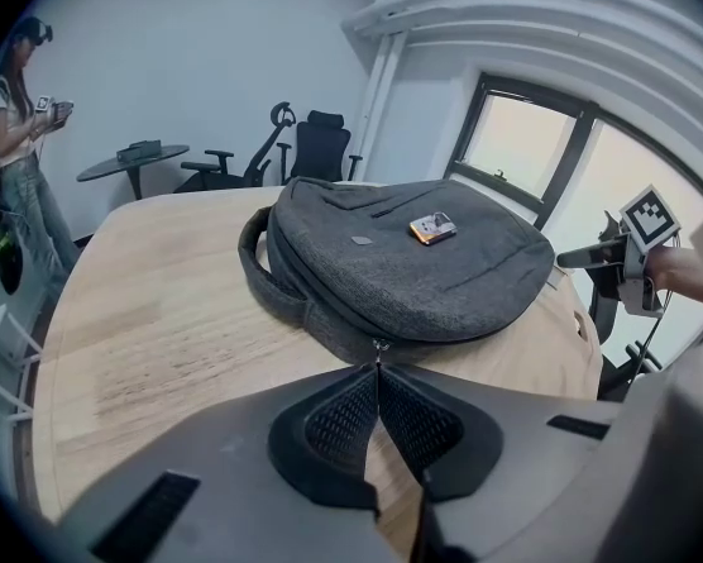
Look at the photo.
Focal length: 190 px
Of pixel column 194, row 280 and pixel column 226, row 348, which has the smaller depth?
Pixel column 226, row 348

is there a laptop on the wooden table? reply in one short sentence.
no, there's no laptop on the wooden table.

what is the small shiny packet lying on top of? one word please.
backpack

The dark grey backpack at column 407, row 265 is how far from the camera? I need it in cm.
Around 18.7 cm

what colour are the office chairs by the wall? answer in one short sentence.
the office chairs are black.

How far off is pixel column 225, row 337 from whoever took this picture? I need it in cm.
Around 13.9 cm

